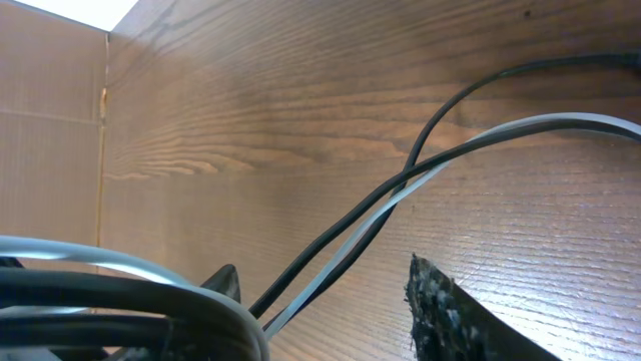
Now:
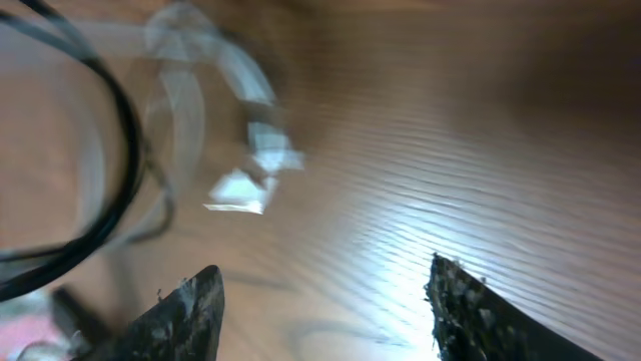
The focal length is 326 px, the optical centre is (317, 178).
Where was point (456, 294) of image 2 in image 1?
on the gripper
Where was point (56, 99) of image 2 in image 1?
[172, 236]
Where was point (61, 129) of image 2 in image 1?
[174, 263]
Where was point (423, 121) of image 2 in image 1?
[596, 249]
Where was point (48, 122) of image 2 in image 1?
[162, 257]
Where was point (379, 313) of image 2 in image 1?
out of view
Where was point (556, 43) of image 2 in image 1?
out of view
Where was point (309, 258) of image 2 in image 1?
out of view
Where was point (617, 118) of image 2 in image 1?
out of view
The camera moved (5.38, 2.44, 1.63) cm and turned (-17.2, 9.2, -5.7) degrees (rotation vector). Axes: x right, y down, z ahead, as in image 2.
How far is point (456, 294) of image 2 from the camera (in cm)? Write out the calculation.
In image 1: it moves with the camera, so can't triangulate
Depth by eye: about 7.7 cm
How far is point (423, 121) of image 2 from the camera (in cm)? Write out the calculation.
In image 1: (596, 249)
Lens distortion: small
Without the rotation = (596, 249) rotated by (17.2, -9.2, 5.7) degrees = (507, 169)
Parallax in x = 507 - 423 = 84 px
Pixels from centre = 507 - 317 = 190 px
Depth = (focal length * move right - pixels from centre * move ahead) / parallax = (326 * 5.38 - 190 * 1.63) / 84 = (1753.88 - 309.7) / 84 = 1444.18 / 84 = 17.2 cm
